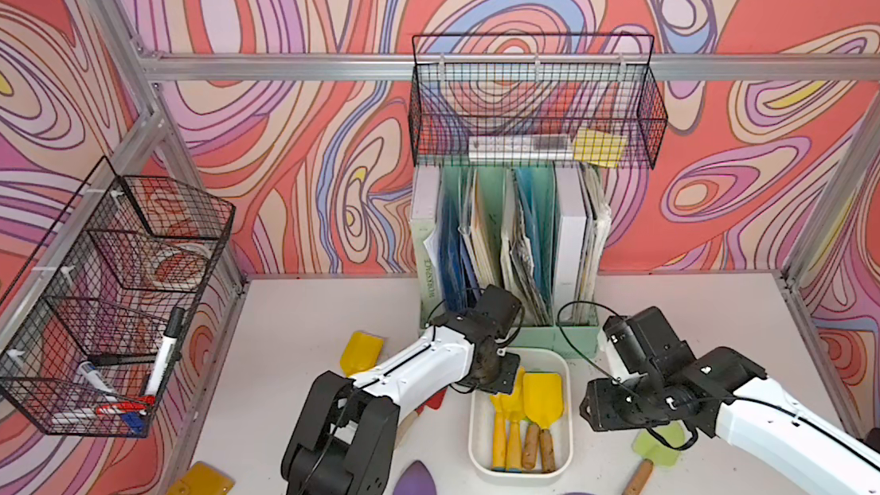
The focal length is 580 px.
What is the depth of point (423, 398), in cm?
66.0
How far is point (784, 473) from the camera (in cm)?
53.0
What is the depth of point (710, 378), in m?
0.570
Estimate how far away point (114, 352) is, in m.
0.767
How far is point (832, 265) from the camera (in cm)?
114.4
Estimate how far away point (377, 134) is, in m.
1.030
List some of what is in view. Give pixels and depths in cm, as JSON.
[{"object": "yellow sponge in basket", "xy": [593, 146], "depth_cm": 92.7}]
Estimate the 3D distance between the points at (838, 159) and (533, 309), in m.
0.618
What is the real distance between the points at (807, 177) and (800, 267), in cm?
21.1
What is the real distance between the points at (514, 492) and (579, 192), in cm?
50.6
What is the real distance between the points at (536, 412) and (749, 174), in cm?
60.1
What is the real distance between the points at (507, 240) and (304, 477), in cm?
52.5
